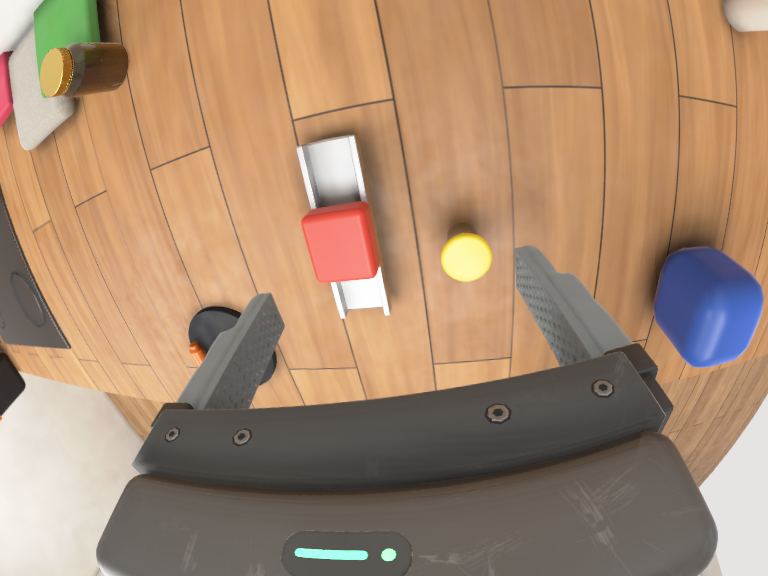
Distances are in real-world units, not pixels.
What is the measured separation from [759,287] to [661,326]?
156 mm

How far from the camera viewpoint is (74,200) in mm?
443

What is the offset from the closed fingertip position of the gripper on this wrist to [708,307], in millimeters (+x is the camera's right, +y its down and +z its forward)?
(361, 21, 114)

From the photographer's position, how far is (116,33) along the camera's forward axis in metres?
0.30

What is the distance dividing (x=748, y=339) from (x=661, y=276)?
15.6 centimetres

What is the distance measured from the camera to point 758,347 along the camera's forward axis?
1.364 feet

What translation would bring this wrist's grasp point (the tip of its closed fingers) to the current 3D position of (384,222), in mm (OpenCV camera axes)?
(-3, -79, 258)

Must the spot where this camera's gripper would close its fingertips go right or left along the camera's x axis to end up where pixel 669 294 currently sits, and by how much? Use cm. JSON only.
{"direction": "right", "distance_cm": 36.5}

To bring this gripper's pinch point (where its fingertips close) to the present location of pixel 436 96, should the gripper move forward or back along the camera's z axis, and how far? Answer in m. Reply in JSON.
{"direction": "forward", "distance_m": 0.176}

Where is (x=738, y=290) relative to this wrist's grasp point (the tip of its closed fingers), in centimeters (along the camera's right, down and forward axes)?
(40.0, 0.2, 9.3)

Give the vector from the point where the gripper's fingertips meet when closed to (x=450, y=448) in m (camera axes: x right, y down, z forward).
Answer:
(0.007, 0.026, -0.101)

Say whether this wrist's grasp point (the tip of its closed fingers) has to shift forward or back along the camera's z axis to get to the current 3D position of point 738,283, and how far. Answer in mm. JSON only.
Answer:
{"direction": "forward", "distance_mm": 97}

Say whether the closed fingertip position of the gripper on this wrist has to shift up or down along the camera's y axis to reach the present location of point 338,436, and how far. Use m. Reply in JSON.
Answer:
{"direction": "down", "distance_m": 0.027}

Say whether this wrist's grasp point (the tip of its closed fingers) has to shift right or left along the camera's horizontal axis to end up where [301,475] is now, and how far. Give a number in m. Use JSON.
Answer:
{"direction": "left", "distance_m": 0.018}

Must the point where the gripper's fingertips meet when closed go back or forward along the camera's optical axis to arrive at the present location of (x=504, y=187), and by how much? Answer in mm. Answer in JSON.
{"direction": "forward", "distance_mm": 217}

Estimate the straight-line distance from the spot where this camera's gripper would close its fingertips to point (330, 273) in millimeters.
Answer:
224

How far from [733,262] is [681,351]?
138mm

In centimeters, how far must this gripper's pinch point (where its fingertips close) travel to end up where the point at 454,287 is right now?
30.3

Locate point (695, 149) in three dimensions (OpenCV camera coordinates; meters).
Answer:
(0.405, -0.180, 0.294)

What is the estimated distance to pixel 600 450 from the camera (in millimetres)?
43
